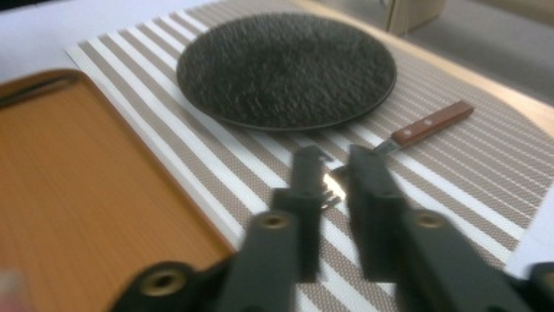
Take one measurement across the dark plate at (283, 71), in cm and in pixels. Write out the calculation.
Actual size ≈ 20.1 cm
Edge pixels: (178, 72), (396, 72)
Size in the image = 396 - 178 = 218 px
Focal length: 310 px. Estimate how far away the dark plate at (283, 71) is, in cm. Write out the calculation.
Distance from the camera = focal length * actual size / size in the image = 310 * 20.1 / 218 = 28.6 cm
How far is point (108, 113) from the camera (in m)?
0.27
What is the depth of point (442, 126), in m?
0.27
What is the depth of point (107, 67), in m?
0.33
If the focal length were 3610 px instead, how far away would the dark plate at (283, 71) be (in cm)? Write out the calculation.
Distance from the camera = focal length * actual size / size in the image = 3610 * 20.1 / 218 = 332.8 cm
